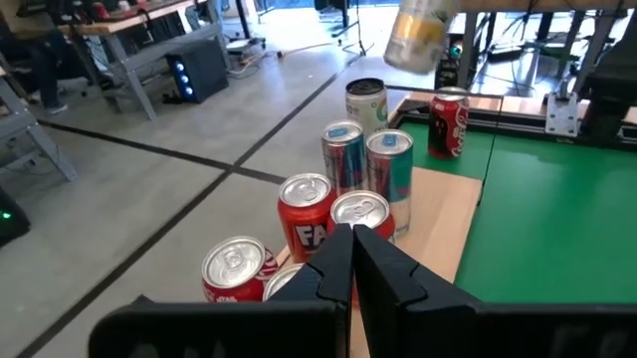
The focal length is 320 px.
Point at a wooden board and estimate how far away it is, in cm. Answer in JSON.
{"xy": [445, 193], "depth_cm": 48.2}
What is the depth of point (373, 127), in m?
0.448
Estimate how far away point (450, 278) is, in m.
0.366
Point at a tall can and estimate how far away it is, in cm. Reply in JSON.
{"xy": [390, 143], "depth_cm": 36.4}
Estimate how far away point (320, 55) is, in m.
3.622
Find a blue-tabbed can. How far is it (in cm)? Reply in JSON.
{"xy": [341, 138], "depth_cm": 38.9}
